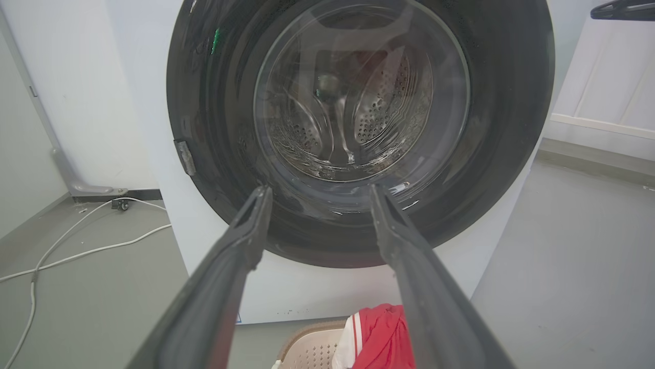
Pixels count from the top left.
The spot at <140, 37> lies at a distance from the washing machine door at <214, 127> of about five inches.
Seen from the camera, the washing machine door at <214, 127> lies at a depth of thirteen inches.
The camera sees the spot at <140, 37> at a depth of eleven inches.
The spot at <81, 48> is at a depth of thirty inches.
